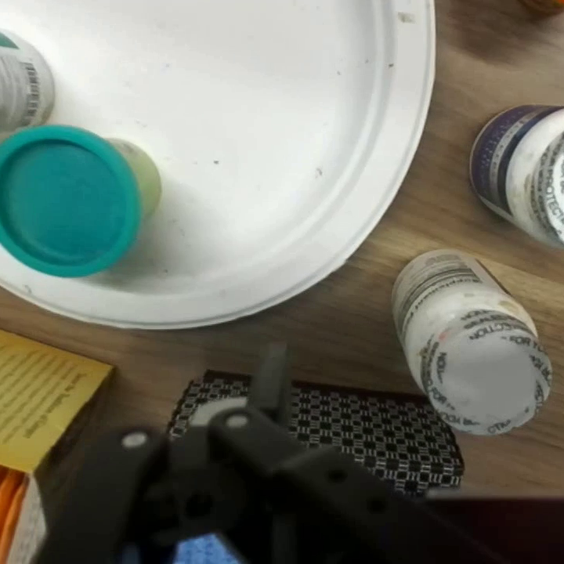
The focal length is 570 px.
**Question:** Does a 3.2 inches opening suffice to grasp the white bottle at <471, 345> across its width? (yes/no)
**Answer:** Yes

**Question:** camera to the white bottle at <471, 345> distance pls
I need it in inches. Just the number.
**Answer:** 6.9

